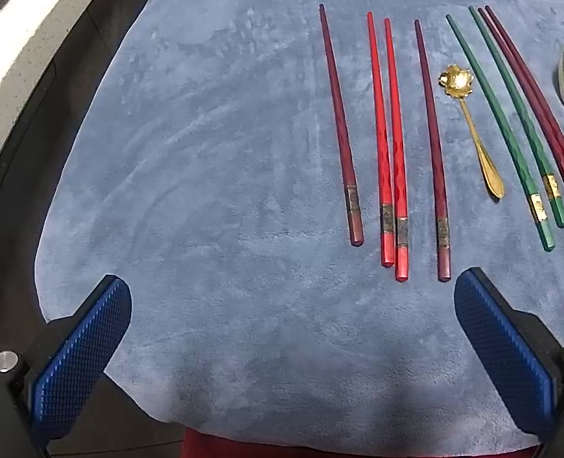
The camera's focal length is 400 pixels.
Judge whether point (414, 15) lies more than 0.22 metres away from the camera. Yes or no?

Yes

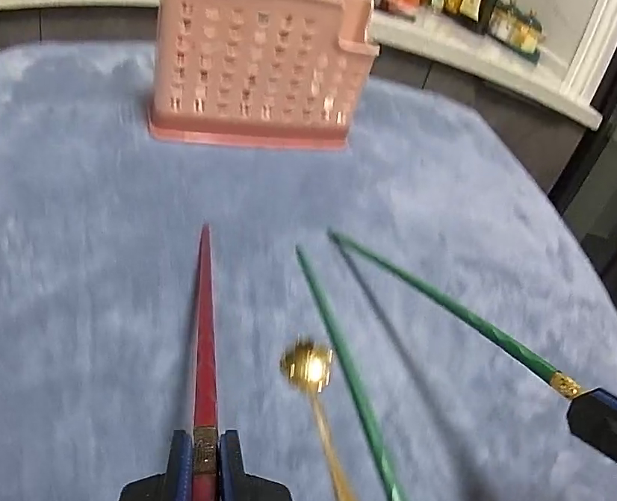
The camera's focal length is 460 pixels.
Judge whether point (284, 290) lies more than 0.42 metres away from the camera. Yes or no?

No

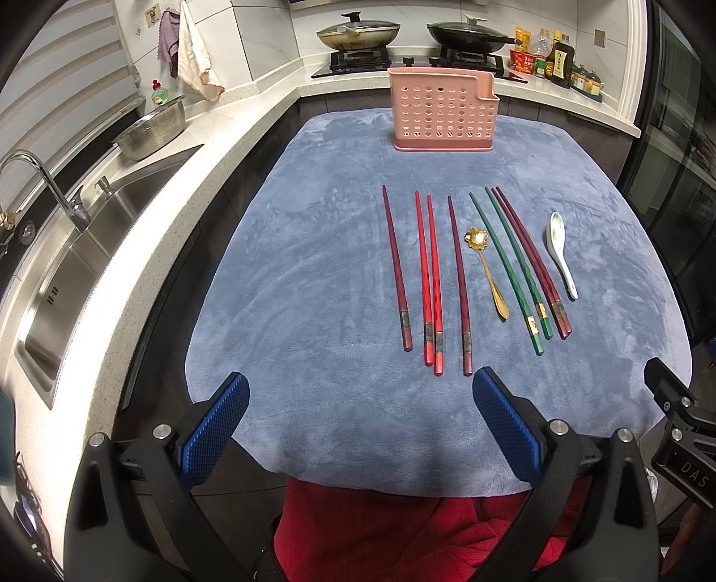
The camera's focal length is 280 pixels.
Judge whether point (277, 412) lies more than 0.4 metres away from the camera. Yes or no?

No

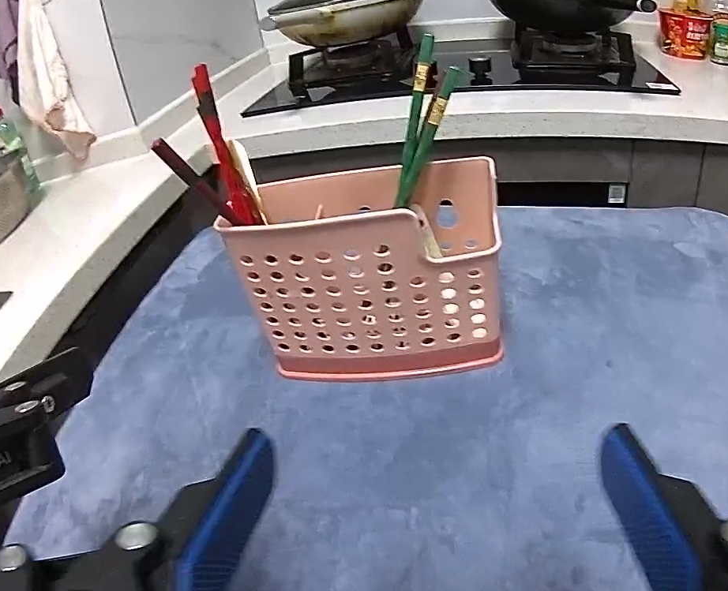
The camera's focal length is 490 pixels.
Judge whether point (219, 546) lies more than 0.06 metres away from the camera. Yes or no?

Yes

